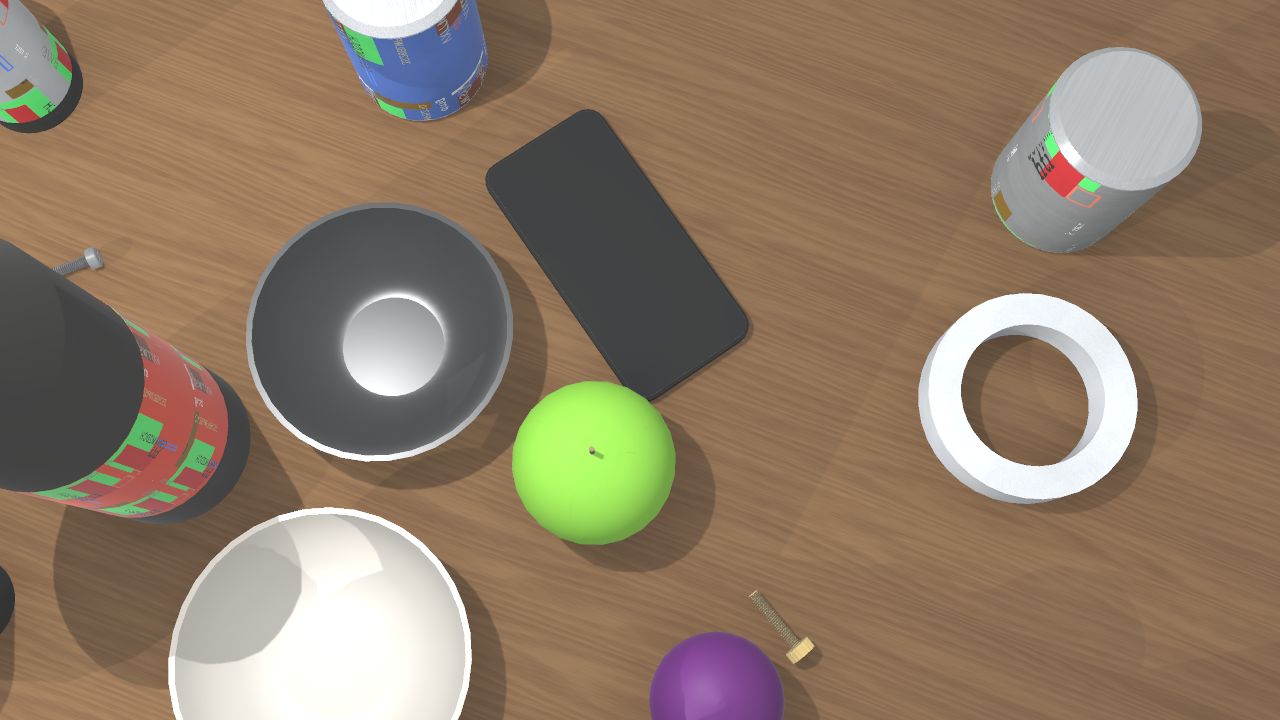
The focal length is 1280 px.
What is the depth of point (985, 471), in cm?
66.3
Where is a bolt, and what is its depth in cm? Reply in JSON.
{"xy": [779, 625], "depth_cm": 66.0}
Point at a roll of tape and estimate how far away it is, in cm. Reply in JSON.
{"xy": [1089, 360], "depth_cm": 68.0}
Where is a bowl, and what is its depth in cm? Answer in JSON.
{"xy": [379, 331], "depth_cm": 69.5}
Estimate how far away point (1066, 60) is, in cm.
73.8
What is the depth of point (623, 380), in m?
0.69
